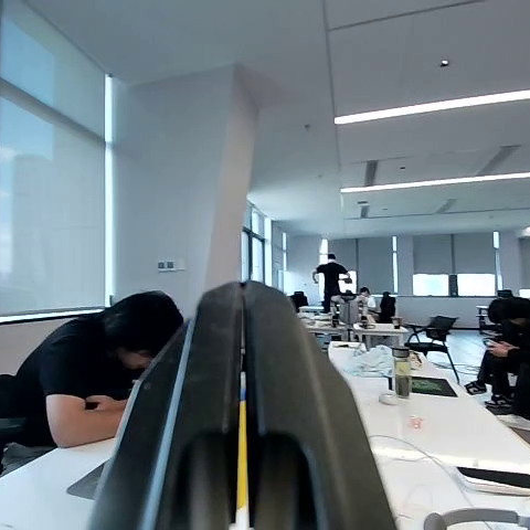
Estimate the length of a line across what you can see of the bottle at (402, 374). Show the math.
Physical size ~ 18.2 cm
Opposite edges: (401, 346), (403, 397)
Size in pixels = sqrt((403 - 401)**2 + (397 - 346)**2) = 51 px
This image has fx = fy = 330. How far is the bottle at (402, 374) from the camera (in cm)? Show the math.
Depth = focal length * physical size / size in pixels = 330 * 18.2 / 51 = 117.8 cm
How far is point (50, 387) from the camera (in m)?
0.935
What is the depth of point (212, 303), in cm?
8.0
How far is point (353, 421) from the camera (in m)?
0.061
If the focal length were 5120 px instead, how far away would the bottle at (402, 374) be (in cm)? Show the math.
Depth = focal length * physical size / size in pixels = 5120 * 18.2 / 51 = 1827.1 cm
